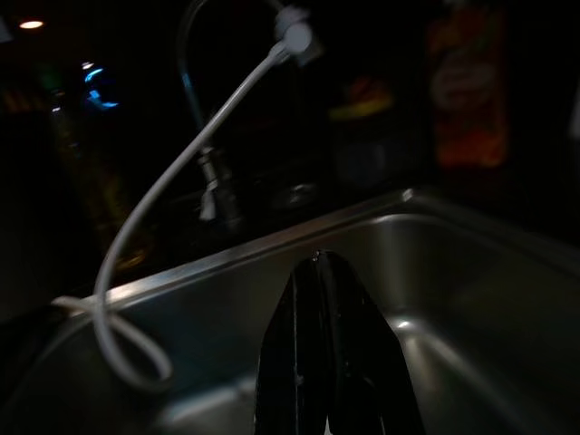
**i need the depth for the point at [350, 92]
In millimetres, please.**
About 522 millimetres from the camera.

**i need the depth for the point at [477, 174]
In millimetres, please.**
About 487 millimetres from the camera.

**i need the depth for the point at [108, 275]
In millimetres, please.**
About 348 millimetres from the camera.

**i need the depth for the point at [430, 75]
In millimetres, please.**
About 488 millimetres from the camera.

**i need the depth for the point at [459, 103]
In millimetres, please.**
About 476 millimetres from the camera.

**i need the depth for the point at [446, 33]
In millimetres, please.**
About 458 millimetres from the camera.

